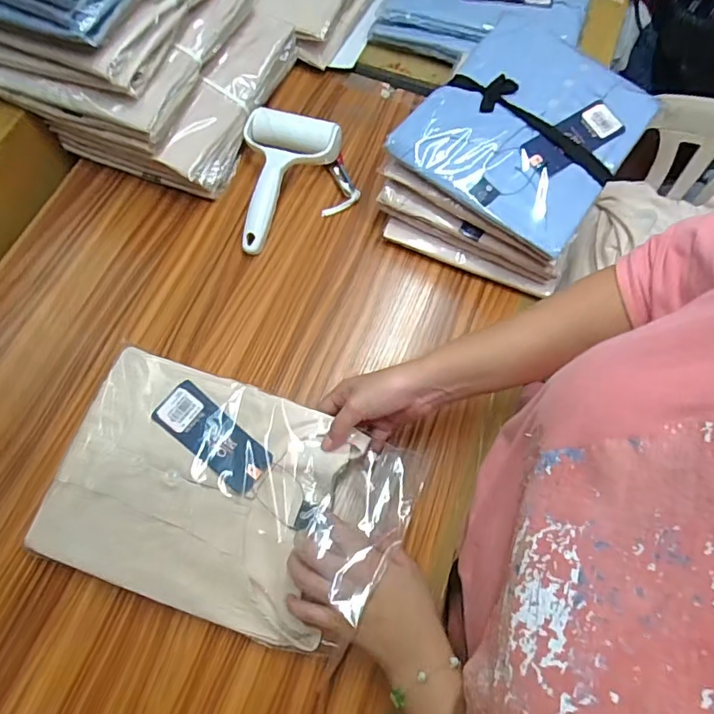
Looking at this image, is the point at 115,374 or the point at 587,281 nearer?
the point at 587,281

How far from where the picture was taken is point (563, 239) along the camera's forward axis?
49.6 cm

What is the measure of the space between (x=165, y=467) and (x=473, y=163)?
0.430 meters

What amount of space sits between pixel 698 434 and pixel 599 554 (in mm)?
67

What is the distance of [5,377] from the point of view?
530mm

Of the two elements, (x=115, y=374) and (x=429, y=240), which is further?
(x=429, y=240)

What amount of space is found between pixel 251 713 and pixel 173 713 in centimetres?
7.3

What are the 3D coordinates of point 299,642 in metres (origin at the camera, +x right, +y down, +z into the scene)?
(-0.050, 0.247, 0.427)

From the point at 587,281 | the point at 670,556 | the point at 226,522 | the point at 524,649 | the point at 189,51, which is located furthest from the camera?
the point at 189,51

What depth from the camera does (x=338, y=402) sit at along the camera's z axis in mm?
478

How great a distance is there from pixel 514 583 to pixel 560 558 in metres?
0.027

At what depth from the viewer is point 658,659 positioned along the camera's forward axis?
0.579ft

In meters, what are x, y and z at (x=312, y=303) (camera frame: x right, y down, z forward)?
(-0.052, -0.063, 0.578)

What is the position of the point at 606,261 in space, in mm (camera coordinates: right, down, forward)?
(389, -149, 771)

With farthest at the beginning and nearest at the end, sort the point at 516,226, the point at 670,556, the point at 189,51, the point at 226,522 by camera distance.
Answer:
the point at 189,51 > the point at 516,226 > the point at 226,522 > the point at 670,556

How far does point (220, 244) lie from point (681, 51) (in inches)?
35.47

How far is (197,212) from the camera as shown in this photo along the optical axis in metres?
0.605

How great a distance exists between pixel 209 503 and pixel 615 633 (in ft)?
1.161

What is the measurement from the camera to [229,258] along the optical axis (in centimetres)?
58.2

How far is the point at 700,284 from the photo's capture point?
1.061 ft

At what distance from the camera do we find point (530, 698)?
204mm

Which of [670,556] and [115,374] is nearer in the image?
[670,556]

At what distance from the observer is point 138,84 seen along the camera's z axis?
510mm
